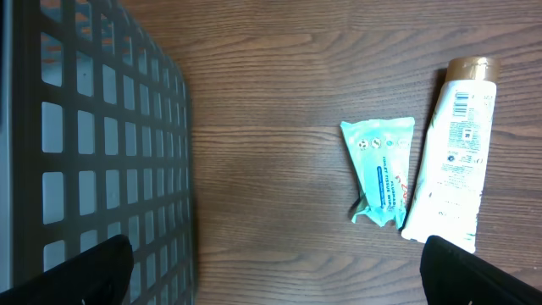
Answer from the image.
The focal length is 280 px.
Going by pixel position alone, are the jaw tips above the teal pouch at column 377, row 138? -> no
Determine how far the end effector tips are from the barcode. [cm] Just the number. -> 30.0
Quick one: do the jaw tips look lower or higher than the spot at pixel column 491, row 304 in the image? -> higher
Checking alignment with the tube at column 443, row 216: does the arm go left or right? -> right
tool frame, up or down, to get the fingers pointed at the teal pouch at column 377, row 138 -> down
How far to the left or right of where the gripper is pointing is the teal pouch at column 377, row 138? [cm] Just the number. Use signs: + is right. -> +12.1
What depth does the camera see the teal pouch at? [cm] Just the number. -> 31.5
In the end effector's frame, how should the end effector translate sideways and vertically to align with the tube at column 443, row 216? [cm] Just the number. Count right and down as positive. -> (+19.2, +12.6)
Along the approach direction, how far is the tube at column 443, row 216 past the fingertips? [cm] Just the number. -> 17.3
